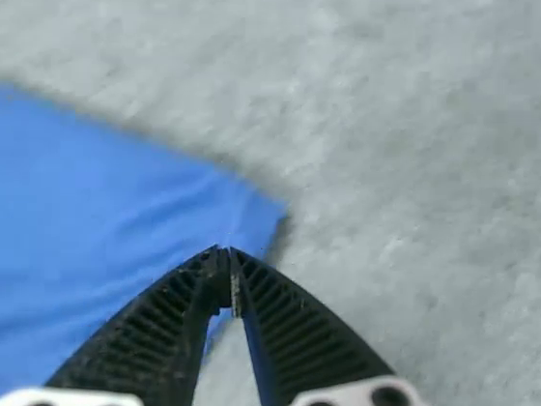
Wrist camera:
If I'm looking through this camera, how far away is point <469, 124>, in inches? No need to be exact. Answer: 9 inches
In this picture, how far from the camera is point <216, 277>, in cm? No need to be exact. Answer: 12 centimetres
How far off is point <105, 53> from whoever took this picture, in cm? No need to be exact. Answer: 20 centimetres
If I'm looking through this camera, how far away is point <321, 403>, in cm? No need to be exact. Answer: 8 centimetres
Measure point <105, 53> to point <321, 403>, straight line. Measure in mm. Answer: 185 millimetres
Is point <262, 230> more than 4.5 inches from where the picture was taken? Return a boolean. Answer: true
